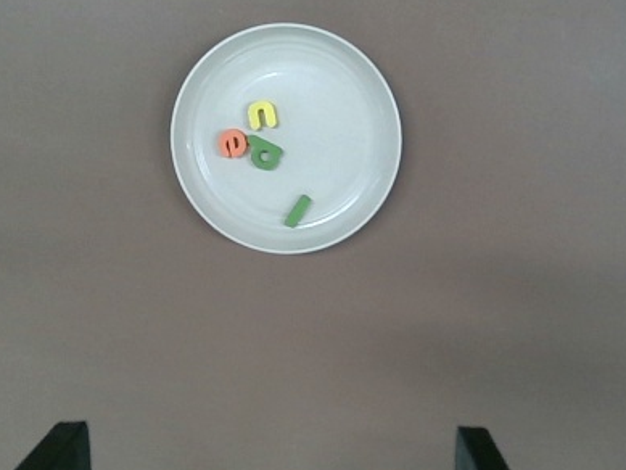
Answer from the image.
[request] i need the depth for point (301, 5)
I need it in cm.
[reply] Around 52.8 cm.
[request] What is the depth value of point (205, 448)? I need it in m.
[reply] Around 0.643 m.
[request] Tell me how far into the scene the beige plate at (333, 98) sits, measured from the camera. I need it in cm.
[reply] Around 54.2 cm.
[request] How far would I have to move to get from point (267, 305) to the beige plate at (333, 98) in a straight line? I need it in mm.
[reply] Around 204 mm.
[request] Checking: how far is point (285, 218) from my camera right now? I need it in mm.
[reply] Around 572 mm.
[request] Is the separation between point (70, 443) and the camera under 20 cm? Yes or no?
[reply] Yes.
